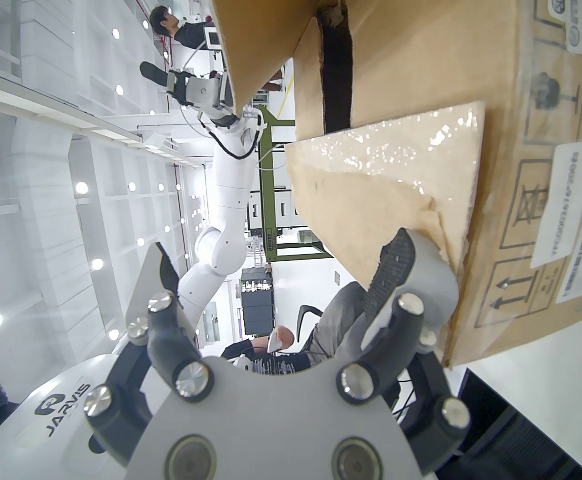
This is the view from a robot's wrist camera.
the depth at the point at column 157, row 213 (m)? Maybe 6.487m.
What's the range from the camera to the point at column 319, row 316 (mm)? Around 1053mm.
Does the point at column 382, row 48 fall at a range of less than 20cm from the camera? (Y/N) Y.
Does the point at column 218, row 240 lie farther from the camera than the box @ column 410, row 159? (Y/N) Y.
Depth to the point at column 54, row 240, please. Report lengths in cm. The depth is 359.7cm.
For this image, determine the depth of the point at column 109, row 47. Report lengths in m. 4.184m from the camera.
